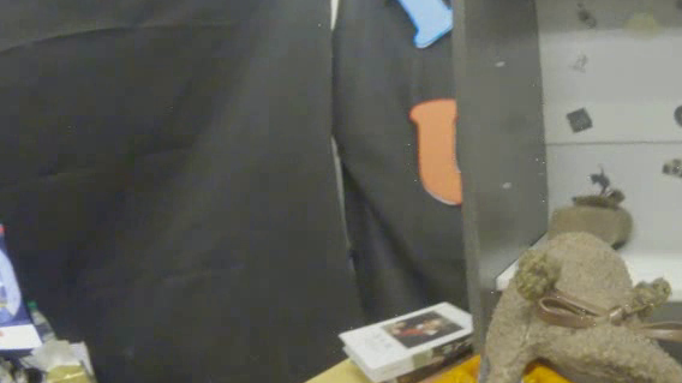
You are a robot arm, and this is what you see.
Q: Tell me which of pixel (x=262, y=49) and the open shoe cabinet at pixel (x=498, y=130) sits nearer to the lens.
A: Going with the open shoe cabinet at pixel (x=498, y=130).
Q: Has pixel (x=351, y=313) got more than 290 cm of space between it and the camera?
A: Nope
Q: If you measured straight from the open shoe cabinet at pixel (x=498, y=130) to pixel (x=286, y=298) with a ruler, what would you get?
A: ~97.0 cm
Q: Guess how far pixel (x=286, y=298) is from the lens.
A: The camera is 120.8 cm from pixel (x=286, y=298).
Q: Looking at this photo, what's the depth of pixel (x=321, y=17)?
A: About 122.5 cm from the camera.
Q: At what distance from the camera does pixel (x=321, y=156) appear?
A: It's roughly 125.8 cm from the lens.
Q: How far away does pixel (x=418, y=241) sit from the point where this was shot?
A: Roughly 110.3 cm.
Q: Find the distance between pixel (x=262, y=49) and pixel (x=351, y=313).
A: About 102.3 cm, straight-line.
